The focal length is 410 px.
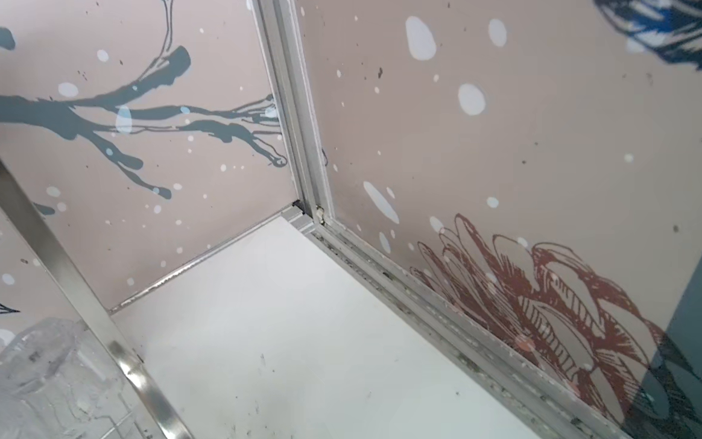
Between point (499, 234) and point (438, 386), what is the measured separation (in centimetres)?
13.3

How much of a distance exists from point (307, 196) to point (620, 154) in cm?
40.5

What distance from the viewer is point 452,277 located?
1.534ft

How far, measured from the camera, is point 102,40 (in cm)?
39.9

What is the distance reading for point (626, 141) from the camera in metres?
0.27

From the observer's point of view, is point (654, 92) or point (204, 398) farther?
point (204, 398)

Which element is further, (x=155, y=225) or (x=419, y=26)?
(x=155, y=225)

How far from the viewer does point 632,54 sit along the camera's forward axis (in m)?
0.25

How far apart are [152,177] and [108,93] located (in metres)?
0.11

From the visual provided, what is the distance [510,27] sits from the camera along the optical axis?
11.30 inches

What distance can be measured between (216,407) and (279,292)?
0.474ft

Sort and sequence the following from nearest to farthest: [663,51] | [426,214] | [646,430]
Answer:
[663,51] < [646,430] < [426,214]

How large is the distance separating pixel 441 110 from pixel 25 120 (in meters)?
0.42

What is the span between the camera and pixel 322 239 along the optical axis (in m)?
0.58

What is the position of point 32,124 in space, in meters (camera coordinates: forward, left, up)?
(0.385, 0.346, 0.098)

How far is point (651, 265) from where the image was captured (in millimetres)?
295

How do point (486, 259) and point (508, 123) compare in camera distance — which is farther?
point (486, 259)

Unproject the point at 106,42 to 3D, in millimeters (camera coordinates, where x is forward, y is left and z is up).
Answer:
(402, 265, 180)

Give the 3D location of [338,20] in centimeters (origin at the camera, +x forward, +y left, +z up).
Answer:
(41.5, 1.7, 18.3)

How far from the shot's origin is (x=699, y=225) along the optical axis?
0.26m

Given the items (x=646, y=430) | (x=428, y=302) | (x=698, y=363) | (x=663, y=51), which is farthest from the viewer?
(x=428, y=302)

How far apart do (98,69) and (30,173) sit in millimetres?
136

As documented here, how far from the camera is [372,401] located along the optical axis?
364 mm
